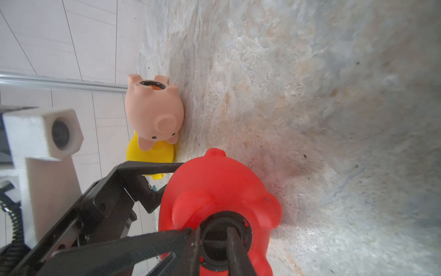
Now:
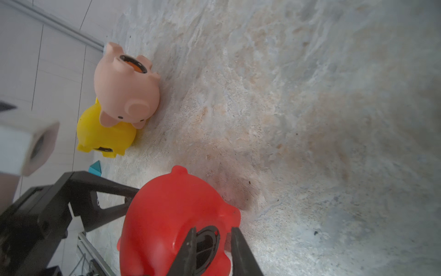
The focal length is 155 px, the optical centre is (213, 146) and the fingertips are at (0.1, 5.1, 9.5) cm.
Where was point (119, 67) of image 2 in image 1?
[139, 90]
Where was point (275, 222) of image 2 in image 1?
[363, 198]
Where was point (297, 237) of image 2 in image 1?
[412, 212]
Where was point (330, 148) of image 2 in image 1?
[431, 53]
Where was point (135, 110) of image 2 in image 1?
[163, 125]
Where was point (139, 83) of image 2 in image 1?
[160, 98]
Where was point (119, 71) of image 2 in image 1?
[139, 94]
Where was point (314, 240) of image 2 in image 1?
out of view
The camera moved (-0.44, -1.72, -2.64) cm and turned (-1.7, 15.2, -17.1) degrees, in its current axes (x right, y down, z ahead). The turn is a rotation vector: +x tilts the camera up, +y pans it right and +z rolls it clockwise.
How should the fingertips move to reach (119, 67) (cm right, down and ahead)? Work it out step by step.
Match in image 1: (139, 90)
Lens distortion: small
Without the rotation = (139, 90) rotated by (1.7, -15.2, 17.1) degrees = (105, 45)
Disparity in y = 45 - 67 = -22 px
Pixels from centre = 45 - 146 = -101 px
Depth = (focal length × move down - pixels from centre × move ahead) / disparity = (155 × (-1.72) - (-101) × (-2.64)) / (-22) = (-266.6 - 266.64) / (-22) = -533.24 / (-22) = 24.2 cm
Right of the camera ≈ -14.6 cm
Down from the camera ≈ -11.6 cm
Offset = (right, down, depth) - fingertips = (-14.6, -11.6, 24.2) - (0.1, 5.1, 9.5) = (-14.7, -16.7, 14.7) cm
Between the fingers? no
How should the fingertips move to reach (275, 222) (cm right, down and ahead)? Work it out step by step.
Match in image 1: (363, 198)
Lens distortion: small
Without the rotation = (363, 198) rotated by (1.7, -15.2, 17.1) degrees = (282, 214)
Disparity in y = 214 - 222 = -8 px, too small to triangulate
Estimated depth ≈ 15.3 cm
Right of the camera ≈ 6.2 cm
Down from the camera ≈ 7.0 cm
Offset = (right, down, depth) - fingertips = (6.2, 7.0, 15.3) - (0.1, 5.1, 9.5) = (6.1, 1.9, 5.8) cm
Between the fingers? no
